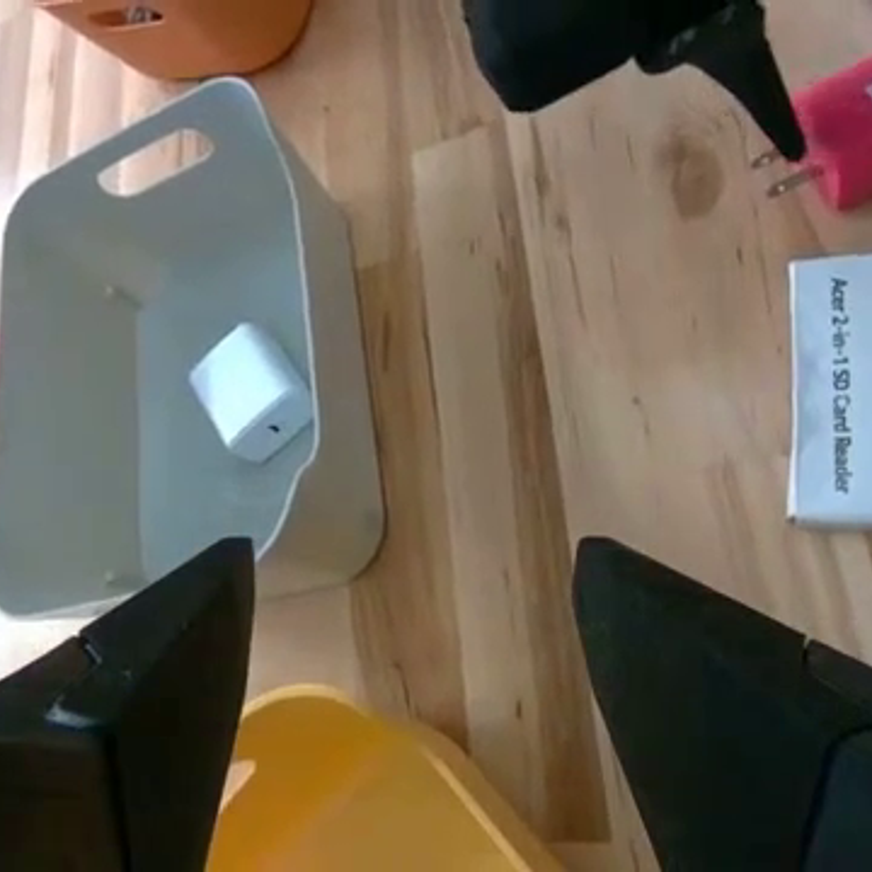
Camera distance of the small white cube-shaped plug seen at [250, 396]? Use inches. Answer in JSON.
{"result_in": 12.9}

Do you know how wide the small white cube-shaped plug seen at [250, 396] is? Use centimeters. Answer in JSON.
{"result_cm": 4.2}

